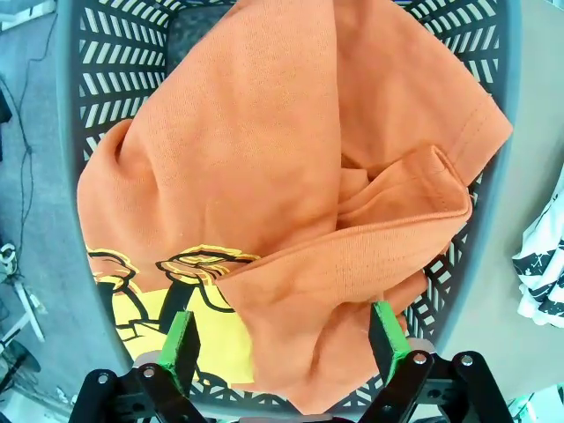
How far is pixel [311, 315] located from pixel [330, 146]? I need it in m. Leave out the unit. 0.08
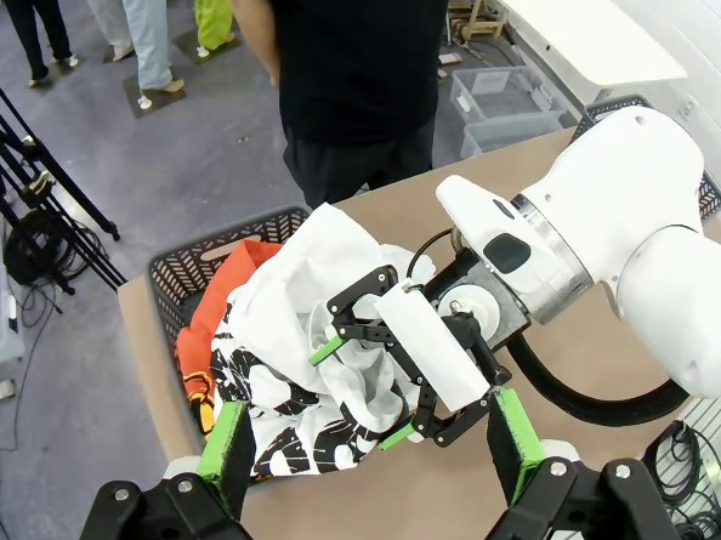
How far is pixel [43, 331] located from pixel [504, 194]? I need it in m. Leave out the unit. 1.68
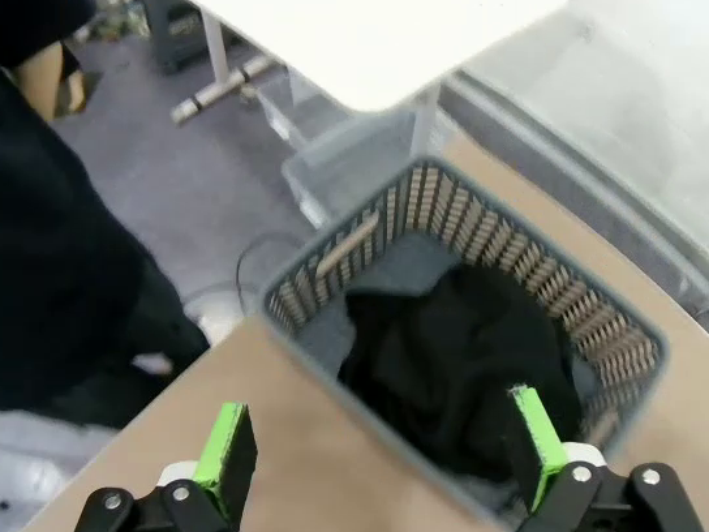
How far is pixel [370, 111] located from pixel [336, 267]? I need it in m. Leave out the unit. 0.28
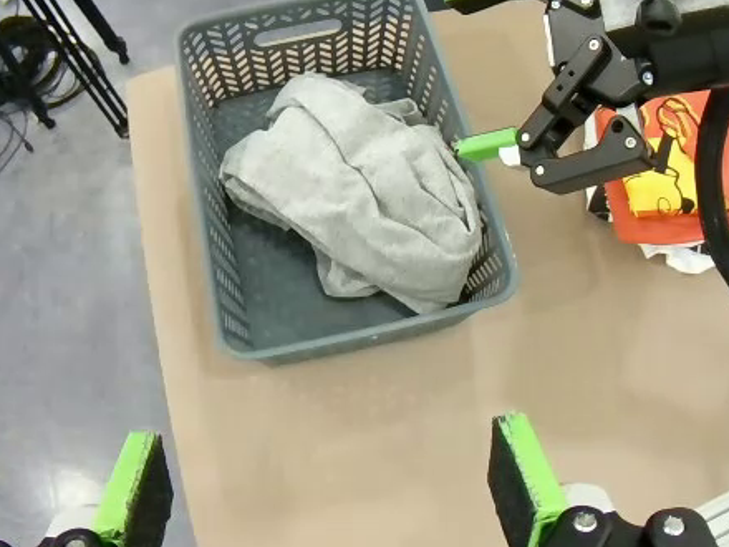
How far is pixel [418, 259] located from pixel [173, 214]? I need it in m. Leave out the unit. 0.26
